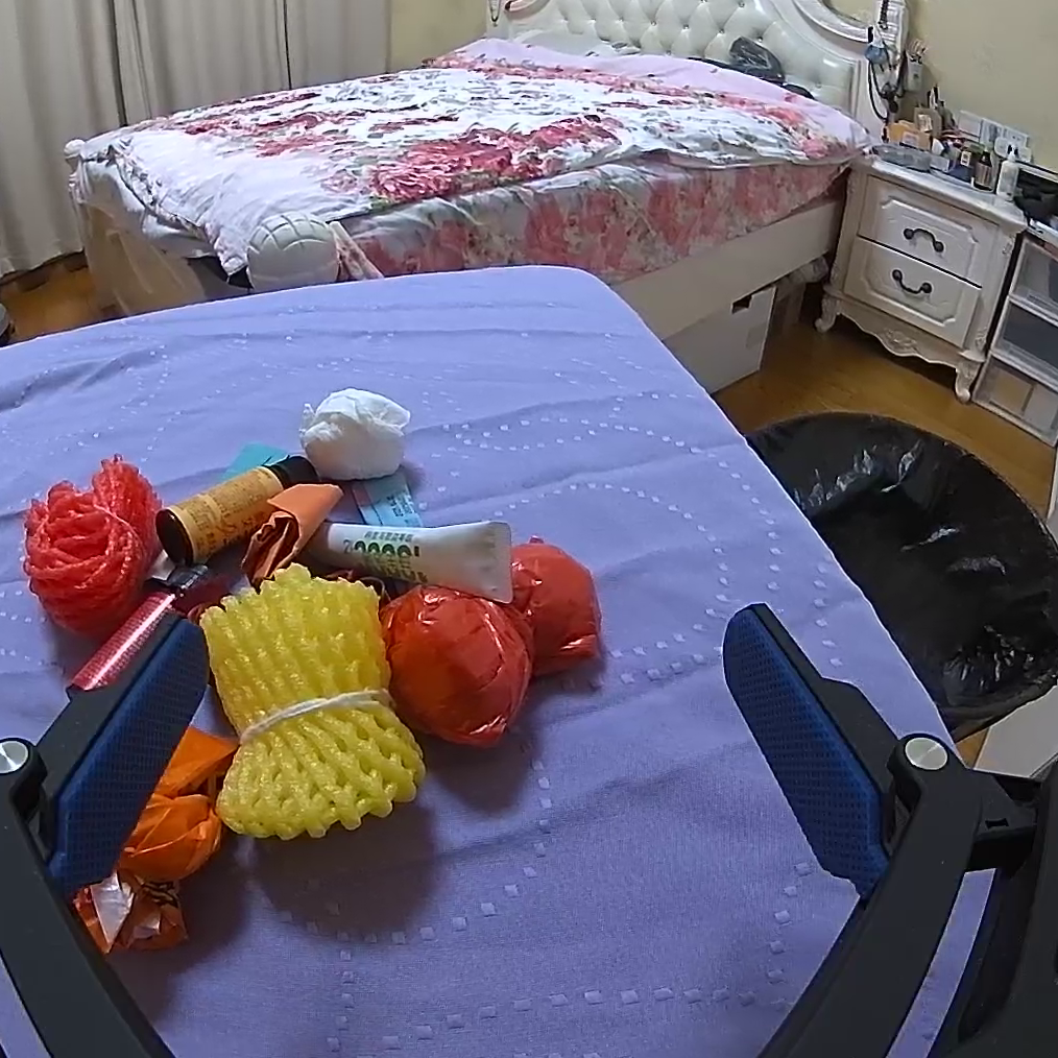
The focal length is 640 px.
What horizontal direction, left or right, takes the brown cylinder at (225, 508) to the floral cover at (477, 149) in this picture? right
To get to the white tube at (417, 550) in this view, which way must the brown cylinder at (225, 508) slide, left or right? right
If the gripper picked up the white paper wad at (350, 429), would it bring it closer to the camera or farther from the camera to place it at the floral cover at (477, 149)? farther
